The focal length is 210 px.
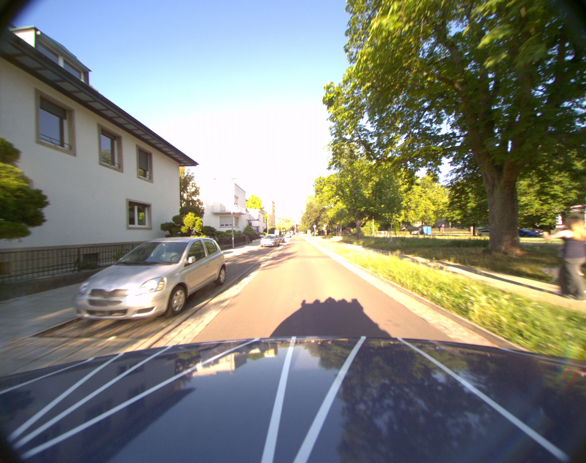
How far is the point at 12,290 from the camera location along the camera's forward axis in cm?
570

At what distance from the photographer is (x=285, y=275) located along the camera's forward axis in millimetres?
8196

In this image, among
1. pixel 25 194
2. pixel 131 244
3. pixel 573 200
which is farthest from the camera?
pixel 573 200

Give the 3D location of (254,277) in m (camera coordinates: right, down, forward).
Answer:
(-1.58, 1.73, 8.17)

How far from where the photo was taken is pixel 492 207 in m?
8.60

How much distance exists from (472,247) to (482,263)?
19.9 feet

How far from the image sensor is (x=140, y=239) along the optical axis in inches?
500

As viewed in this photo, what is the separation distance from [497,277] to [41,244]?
635 inches

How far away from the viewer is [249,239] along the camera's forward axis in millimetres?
28357

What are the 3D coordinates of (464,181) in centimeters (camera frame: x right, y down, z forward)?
(1004, -307, 1217)

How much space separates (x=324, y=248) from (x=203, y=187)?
22759mm

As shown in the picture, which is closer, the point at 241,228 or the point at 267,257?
the point at 267,257

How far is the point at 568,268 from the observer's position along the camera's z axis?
4.00m

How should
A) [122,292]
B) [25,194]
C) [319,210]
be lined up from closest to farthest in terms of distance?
1. [122,292]
2. [25,194]
3. [319,210]

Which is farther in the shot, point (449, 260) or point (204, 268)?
point (449, 260)

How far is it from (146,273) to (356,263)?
9063 millimetres

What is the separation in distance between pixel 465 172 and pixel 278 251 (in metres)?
14.4

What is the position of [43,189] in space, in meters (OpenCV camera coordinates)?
(-9.60, -1.68, 7.87)

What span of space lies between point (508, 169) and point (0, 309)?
49.8 feet

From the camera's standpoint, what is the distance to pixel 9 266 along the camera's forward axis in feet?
22.6

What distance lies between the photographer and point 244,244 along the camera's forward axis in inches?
1018

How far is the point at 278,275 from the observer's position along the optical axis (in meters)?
8.26

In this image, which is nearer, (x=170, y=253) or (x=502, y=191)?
(x=170, y=253)
